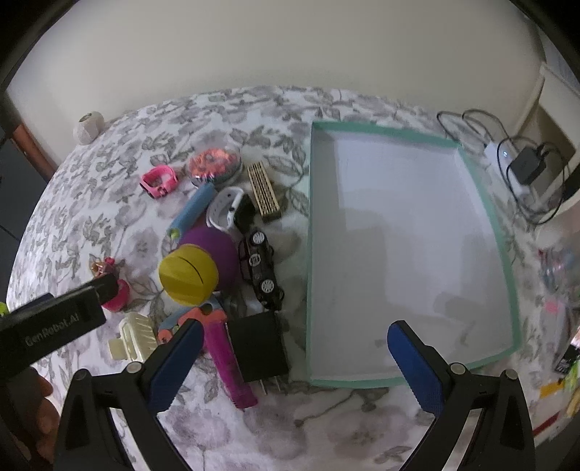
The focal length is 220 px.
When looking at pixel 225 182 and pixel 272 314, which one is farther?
pixel 225 182

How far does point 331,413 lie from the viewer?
15.2cm

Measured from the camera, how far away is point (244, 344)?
0.155m

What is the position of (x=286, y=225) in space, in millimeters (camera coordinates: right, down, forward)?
(-8, -31, 225)

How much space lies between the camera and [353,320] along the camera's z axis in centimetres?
18.1

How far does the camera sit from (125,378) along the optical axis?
5.4 centimetres

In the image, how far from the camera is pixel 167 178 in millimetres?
269

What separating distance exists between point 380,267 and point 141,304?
251 mm

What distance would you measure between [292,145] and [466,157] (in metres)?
0.253

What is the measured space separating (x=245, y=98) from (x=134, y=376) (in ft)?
1.492

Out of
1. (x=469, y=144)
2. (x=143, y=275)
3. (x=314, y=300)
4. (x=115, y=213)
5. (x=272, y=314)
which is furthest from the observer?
(x=469, y=144)

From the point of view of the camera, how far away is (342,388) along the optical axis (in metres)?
0.160

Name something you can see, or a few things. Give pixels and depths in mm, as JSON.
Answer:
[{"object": "black power adapter", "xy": [259, 347], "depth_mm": 154}, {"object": "black toy car", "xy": [259, 266], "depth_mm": 177}, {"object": "gold perforated block", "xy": [264, 191], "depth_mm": 228}]

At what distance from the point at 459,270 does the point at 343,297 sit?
5.30 inches

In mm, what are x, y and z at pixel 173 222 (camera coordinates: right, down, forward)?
(-121, -33, 199)

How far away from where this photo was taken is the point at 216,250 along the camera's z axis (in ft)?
0.556

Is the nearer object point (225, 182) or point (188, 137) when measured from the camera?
point (225, 182)

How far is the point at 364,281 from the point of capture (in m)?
0.194
